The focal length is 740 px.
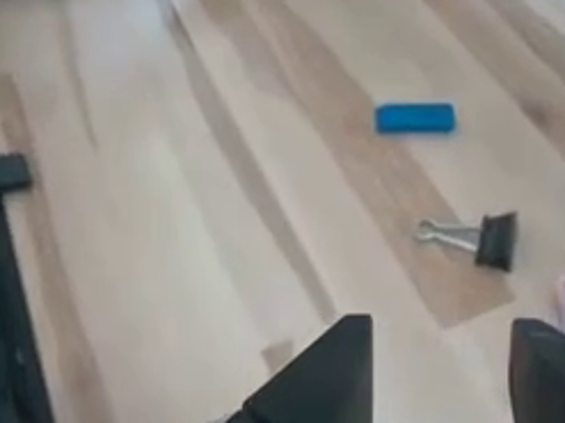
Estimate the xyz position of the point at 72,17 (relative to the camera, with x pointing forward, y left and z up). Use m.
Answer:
(0.562, 0.151, 0.141)

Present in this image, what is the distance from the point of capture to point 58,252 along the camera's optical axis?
417 mm

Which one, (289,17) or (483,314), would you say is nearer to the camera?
(483,314)

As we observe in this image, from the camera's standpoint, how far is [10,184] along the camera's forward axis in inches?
17.42

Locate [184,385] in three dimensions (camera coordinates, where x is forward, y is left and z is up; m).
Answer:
(0.360, 0.046, -0.083)

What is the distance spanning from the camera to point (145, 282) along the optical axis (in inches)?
15.78

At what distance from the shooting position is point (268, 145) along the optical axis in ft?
1.529

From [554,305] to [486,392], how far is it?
0.067 metres

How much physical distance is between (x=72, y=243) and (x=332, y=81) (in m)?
0.201

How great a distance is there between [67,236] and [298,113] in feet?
0.530

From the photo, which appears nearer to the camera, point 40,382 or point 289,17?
point 40,382

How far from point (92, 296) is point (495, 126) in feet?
0.871

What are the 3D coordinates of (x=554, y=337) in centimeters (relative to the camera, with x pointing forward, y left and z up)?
(9.3, -3.5, -1.6)

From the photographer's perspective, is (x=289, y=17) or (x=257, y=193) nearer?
(x=257, y=193)

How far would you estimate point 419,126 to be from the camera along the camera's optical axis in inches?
18.34

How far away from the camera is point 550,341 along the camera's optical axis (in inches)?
3.62

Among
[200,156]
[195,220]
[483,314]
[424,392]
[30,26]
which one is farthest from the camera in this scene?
[30,26]

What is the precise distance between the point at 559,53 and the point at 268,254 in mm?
272

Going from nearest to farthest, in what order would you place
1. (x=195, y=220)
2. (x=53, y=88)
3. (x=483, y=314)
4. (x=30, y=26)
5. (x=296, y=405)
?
(x=296, y=405)
(x=483, y=314)
(x=195, y=220)
(x=53, y=88)
(x=30, y=26)

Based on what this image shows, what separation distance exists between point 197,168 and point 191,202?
0.028m

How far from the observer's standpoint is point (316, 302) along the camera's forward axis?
1.268ft

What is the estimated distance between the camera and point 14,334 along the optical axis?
0.383 meters

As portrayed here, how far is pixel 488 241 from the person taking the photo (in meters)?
0.401
